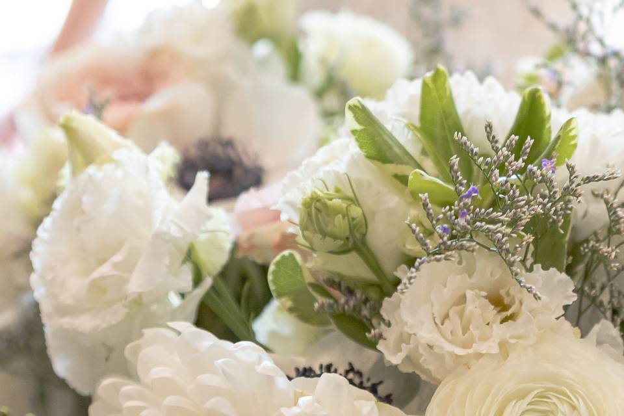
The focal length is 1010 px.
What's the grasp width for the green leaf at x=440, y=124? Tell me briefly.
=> About 0.6 inches across.
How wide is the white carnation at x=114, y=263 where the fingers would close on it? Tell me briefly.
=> 2.2 inches wide.
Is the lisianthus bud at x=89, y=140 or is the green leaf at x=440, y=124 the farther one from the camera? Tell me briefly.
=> I'd go with the lisianthus bud.
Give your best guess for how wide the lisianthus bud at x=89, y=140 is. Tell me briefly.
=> I'd estimate 0.8 inches.
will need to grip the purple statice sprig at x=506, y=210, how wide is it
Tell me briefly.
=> Best guess: 2.6 inches.
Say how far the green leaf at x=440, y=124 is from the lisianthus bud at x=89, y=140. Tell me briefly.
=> 4.9 inches or so.
